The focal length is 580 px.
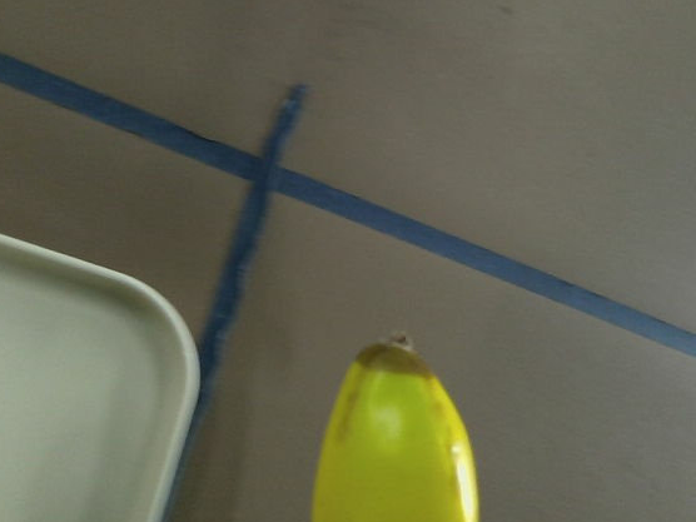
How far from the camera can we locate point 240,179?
220 millimetres

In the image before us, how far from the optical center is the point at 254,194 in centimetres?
22.1

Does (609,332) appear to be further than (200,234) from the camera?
Yes

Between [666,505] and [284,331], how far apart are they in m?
0.192

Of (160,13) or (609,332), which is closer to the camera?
(160,13)

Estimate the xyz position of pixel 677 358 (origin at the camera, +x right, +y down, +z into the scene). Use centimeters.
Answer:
(15.3, 4.5, 27.0)

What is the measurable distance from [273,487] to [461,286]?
0.354 ft

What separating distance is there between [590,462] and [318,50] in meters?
0.209

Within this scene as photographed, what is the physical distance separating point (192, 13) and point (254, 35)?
24mm

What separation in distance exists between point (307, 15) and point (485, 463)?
19.5 centimetres

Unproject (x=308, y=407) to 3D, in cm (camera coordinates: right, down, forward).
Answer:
(-1.5, 5.6, 22.2)

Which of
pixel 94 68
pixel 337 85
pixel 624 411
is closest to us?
pixel 94 68

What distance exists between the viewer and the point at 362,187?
23.3 centimetres

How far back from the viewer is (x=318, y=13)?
0.761 ft

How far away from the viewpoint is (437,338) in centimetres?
23.8

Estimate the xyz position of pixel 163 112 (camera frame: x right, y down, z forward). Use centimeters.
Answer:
(-6.8, -5.5, 21.4)

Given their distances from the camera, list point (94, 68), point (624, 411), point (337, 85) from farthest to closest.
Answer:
point (624, 411)
point (337, 85)
point (94, 68)

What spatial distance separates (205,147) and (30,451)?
12.0 cm

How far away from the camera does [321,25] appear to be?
23.2 centimetres

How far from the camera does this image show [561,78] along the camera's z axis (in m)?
0.262

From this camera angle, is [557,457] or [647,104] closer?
[557,457]

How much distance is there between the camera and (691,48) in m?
0.284

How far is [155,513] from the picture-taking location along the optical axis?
0.646ft
